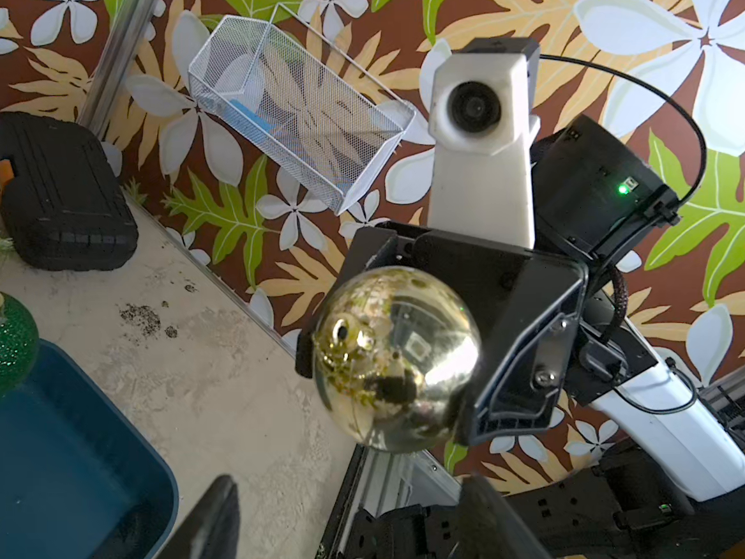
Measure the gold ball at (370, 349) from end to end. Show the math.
True span: about 4.8 cm
Edge pixels: (313, 328), (465, 385)
Apparent span = sqrt((465 - 313)^2 + (385 - 328)^2) = 162 px
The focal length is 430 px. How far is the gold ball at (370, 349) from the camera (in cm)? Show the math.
Depth = focal length * true span / apparent span = 430 * 4.8 / 162 = 12.7 cm
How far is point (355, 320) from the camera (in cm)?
12.7
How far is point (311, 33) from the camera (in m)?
0.636
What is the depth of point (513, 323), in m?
0.146
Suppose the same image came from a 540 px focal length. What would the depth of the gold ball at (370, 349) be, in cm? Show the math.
Depth = focal length * true span / apparent span = 540 * 4.8 / 162 = 16.0 cm
